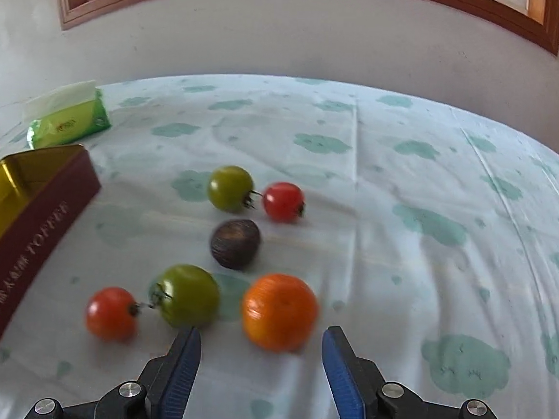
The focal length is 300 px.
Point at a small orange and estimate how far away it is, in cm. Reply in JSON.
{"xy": [278, 306], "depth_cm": 14.4}
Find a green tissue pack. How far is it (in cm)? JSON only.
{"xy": [70, 112], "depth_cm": 34.1}
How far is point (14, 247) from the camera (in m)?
0.173
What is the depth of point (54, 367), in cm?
15.0
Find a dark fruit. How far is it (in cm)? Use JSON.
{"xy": [235, 242], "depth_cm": 18.9}
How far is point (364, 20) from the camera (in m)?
0.518
